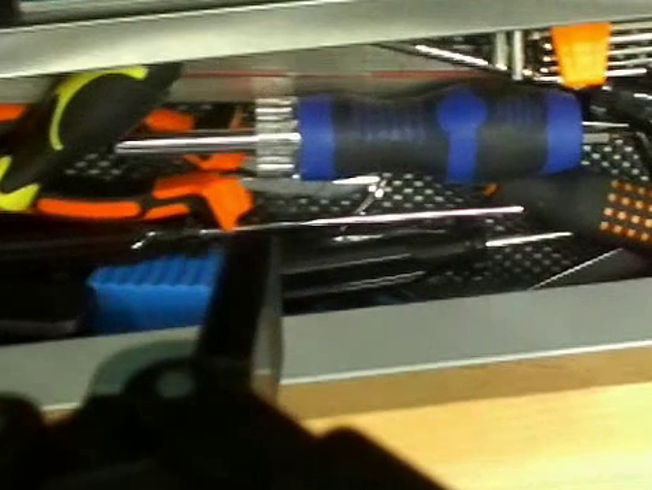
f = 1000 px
1. How far away from the viewer does the spot at (459, 111) sit, in millimetres?
382mm
2. i need the depth for the spot at (308, 189)
In millimetres, please.
421mm
3. Which lies at a shorter distance from the camera: the spot at (306, 230) or the spot at (392, 29)?
the spot at (392, 29)
4. Estimate how far from the lens the spot at (11, 375) is. In millimetres, please.
395mm
5. distance camera the spot at (89, 288)
In millimetres, please.
426mm
6. Tell me the distance from the viewpoint to the spot at (522, 186). In millimetres, please.
417mm
7. I'd like to know the distance between the spot at (308, 189) and the spot at (11, 375). In millimetres, please.
137mm
